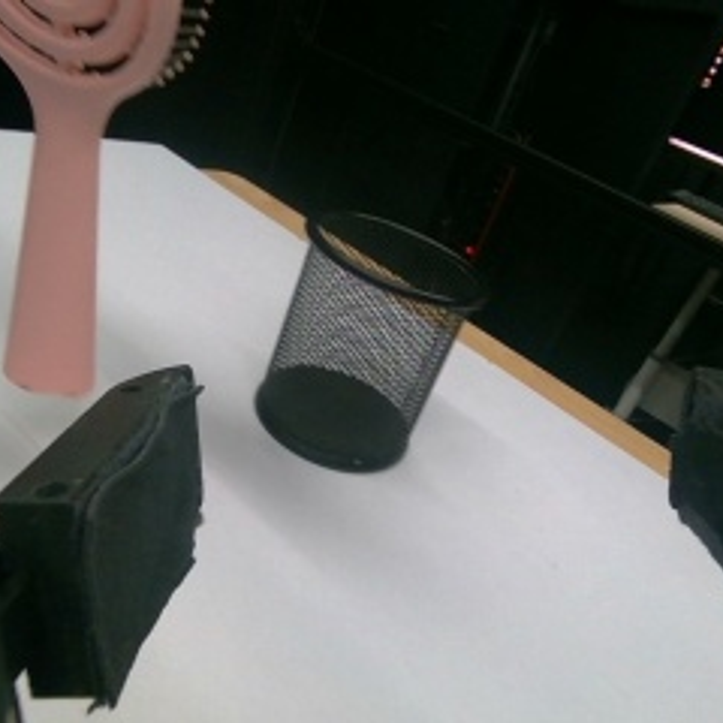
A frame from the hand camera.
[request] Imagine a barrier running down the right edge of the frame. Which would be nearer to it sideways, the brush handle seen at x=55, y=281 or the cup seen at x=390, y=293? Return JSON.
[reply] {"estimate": "the cup"}
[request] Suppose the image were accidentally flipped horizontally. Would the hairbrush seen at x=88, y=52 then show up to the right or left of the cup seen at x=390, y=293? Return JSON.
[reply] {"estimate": "right"}
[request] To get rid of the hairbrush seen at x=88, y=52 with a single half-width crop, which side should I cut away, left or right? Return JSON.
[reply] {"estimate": "left"}
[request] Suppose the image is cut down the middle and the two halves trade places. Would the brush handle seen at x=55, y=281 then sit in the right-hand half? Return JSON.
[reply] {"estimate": "yes"}
